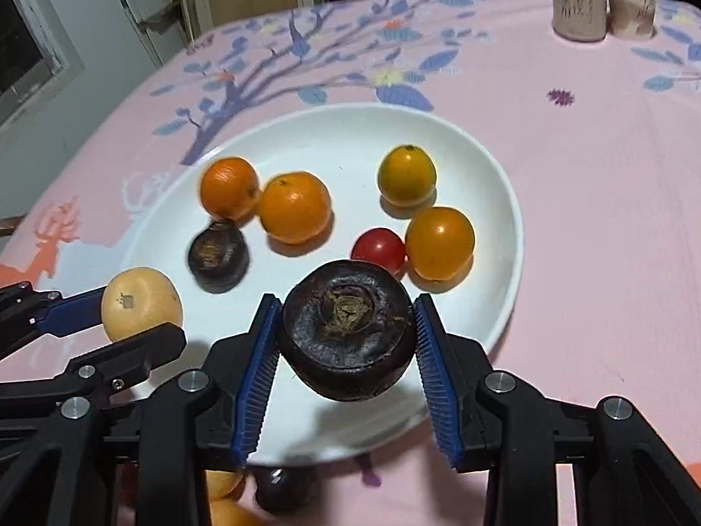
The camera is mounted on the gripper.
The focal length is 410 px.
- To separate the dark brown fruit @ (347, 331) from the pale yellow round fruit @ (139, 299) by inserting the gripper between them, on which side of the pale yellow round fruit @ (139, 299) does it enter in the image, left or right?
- right
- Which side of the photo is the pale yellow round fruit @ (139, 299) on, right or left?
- left
